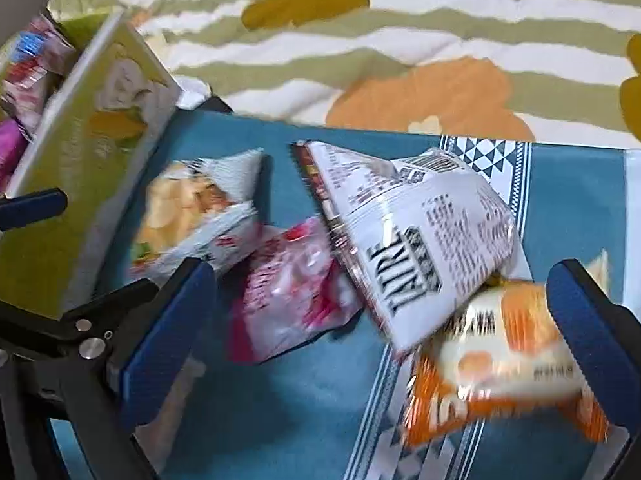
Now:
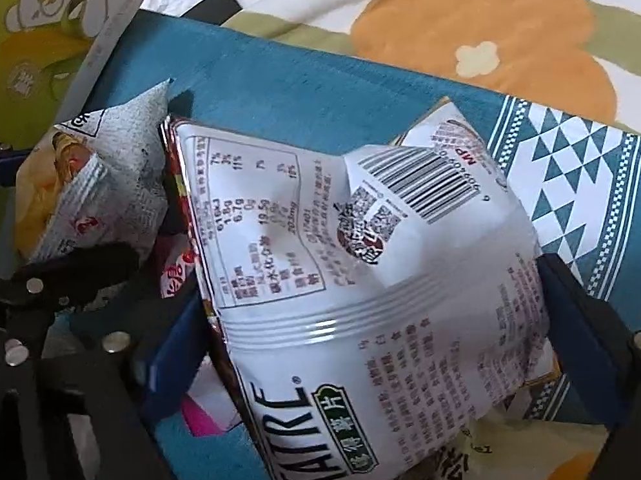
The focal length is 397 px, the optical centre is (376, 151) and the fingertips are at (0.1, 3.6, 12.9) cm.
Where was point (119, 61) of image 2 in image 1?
[169, 141]
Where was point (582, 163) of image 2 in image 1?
[492, 163]
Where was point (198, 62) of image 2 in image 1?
[239, 138]
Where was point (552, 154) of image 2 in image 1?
[474, 161]
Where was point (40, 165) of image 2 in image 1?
[181, 192]
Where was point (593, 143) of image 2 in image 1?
[498, 151]
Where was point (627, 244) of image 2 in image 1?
[528, 202]
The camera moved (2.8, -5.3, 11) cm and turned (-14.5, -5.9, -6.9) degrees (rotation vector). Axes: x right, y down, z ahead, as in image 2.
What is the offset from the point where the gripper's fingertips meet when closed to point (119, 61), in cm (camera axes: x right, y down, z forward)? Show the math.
In image 1: (169, 141)
Lens distortion: too large to triangulate
Estimated depth ≈ 23.7 cm
Right of the camera ≈ -18.5 cm
Down from the camera ≈ -6.5 cm
From the fingertips = (right, down, depth) − fingertips = (-18.5, -6.5, 23.7) − (0.1, 3.6, 12.9) = (-18.6, -10.1, 10.8) cm
Would the fingertips close on that exact spot? no
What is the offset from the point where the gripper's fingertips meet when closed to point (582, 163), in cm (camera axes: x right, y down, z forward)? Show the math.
In image 1: (492, 163)
Lens distortion: significant, but it mostly cancels in the depth
With the camera's turn undone = (492, 163) rotated by (14.5, 5.9, 6.9) degrees = (545, 77)
Disparity in y = 77 − 163 = -86 px
Pixels from centre = 77 − 151 = -74 px
Depth = (focal length × move down − pixels from centre × move ahead) / disparity = (397 × (-5.3) − (-74) × 11) / (-86) = (-2104.1 − (-814)) / (-86) = -1290.1 / (-86) = 15.0 cm
Right of the camera ≈ 8.6 cm
Down from the camera ≈ 0.5 cm
From the fingertips = (right, down, depth) − fingertips = (8.6, 0.5, 15.0) − (0.1, 3.6, 12.9) = (8.5, -3.1, 2.1) cm
Would the fingertips close on that exact spot? no
